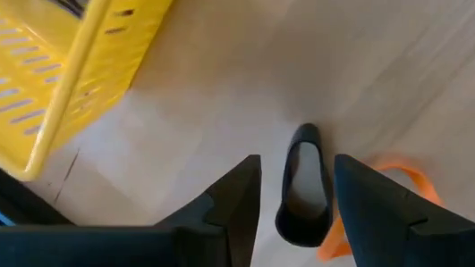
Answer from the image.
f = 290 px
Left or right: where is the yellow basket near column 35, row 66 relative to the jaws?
left

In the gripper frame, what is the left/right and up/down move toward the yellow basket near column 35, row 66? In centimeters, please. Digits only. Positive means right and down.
(-12.4, -3.2)

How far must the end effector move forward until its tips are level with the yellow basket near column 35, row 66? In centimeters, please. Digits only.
3.9

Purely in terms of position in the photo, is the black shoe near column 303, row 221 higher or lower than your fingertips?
lower

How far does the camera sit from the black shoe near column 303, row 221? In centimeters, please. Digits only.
12.3

